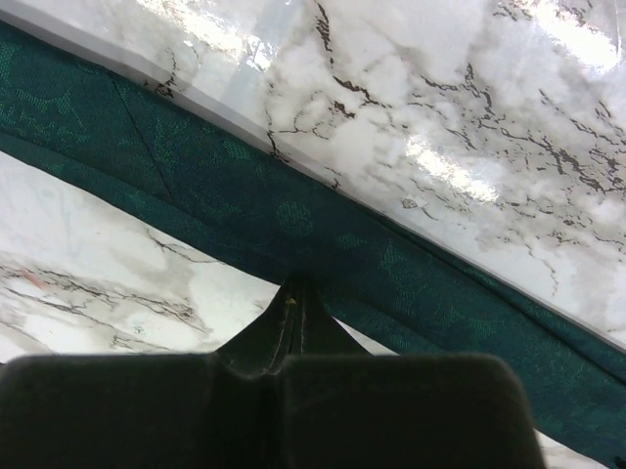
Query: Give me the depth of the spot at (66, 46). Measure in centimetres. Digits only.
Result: 10.2
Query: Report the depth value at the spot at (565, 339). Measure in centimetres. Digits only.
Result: 15.1
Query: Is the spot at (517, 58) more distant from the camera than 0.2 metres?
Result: No.
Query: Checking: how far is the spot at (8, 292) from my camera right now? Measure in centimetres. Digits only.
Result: 17.4
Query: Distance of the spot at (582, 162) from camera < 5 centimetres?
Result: No.
